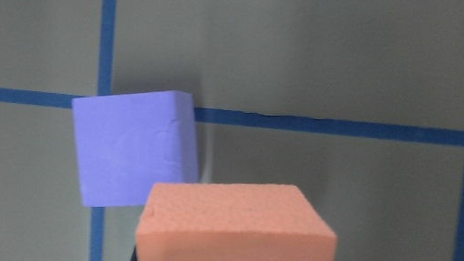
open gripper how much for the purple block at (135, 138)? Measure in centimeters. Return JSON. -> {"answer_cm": 6.6}
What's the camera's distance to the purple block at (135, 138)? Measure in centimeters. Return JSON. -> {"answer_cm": 22.6}
